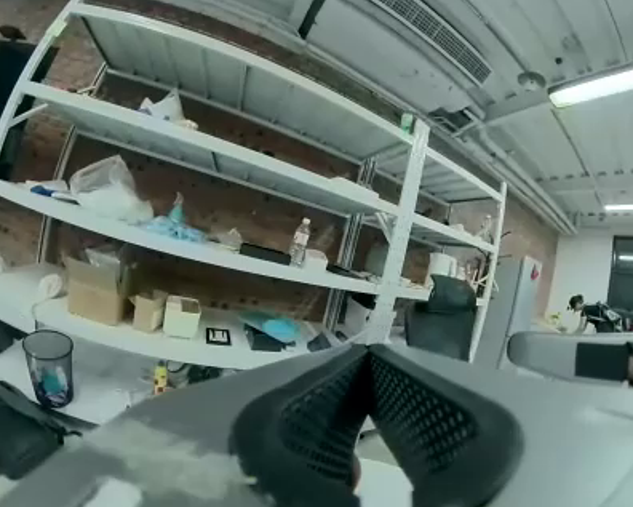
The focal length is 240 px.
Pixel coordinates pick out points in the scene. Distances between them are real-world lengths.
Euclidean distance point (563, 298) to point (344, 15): 203 in
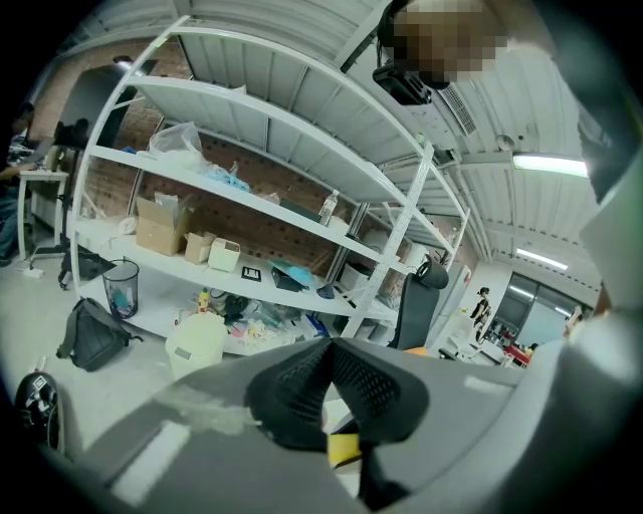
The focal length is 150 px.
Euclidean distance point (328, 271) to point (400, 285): 41 in
